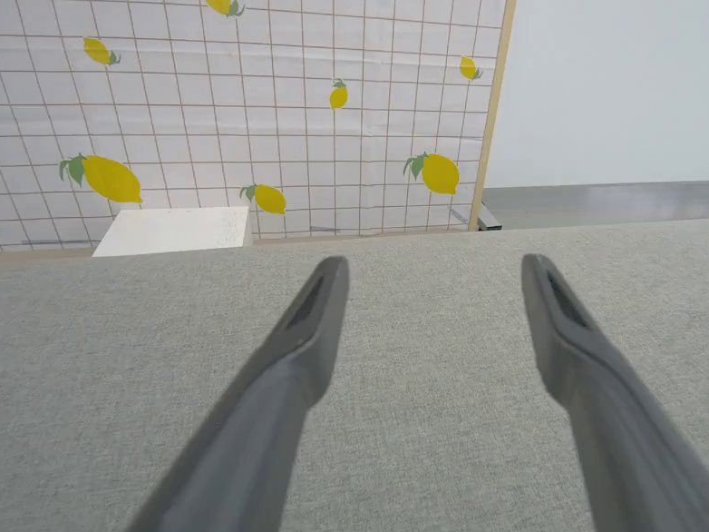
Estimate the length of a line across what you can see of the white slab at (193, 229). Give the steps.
True span ≈ 23.1 cm
Edge pixels: (106, 233), (249, 227)
Span in pixels = √((249 - 106)² + (233 - 227)²) = 143 px
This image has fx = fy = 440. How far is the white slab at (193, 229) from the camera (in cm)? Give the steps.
Distance from the camera = focal length · true span / span in pixels = 440 · 23.1 / 143 = 71.1 cm
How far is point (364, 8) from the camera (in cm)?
71.2
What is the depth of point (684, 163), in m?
1.285
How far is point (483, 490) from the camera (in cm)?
19.4
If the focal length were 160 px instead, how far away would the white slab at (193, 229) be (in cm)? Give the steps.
Distance from the camera = focal length · true span / span in pixels = 160 · 23.1 / 143 = 25.8 cm
